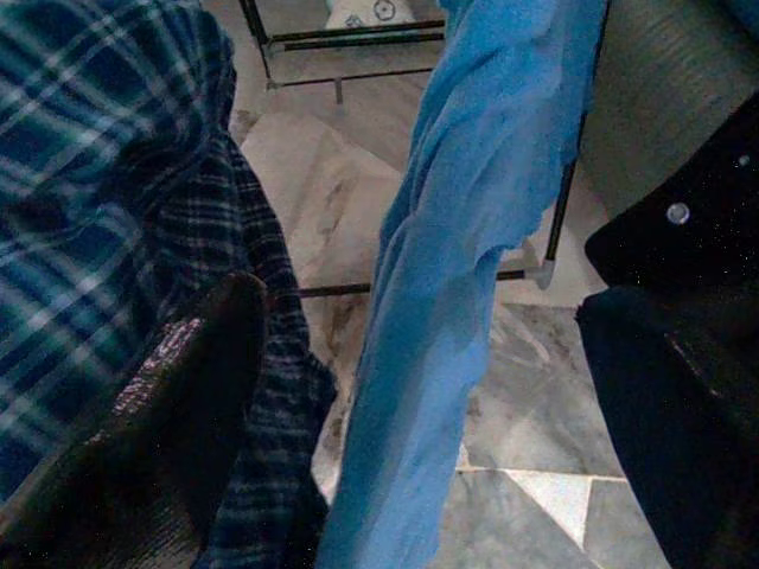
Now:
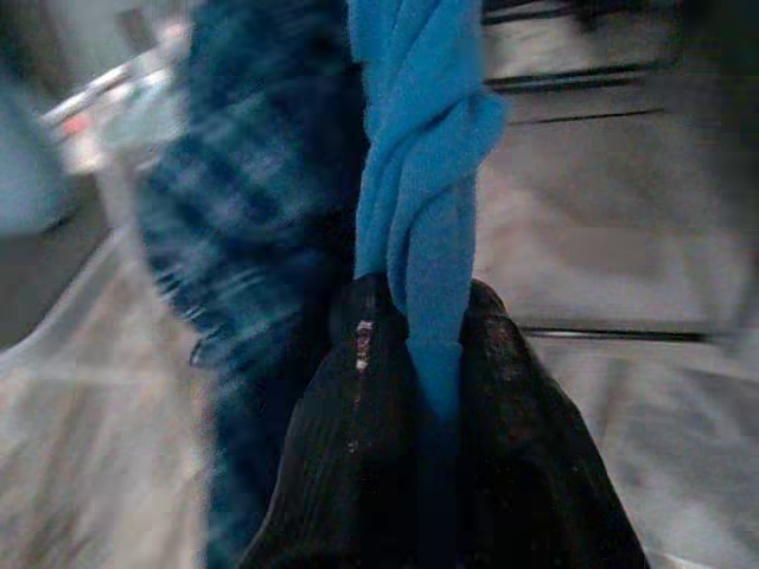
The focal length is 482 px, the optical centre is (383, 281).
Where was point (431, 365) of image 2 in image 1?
moved
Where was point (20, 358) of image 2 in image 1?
out of view
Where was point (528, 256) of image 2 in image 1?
[367, 212]
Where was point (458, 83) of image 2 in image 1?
moved
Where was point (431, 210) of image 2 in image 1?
moved
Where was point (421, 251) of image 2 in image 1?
moved
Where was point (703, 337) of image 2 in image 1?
[522, 273]
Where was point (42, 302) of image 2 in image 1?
out of view
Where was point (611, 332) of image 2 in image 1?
hidden
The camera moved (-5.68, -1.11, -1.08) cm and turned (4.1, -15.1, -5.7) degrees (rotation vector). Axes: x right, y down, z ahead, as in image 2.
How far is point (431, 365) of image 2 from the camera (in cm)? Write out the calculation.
In image 1: it moved, so can't triangulate
Estimated depth ≈ 6.8 cm
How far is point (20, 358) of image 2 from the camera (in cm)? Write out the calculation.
In image 1: out of view, so can't triangulate
Estimated depth ≈ 57.2 cm
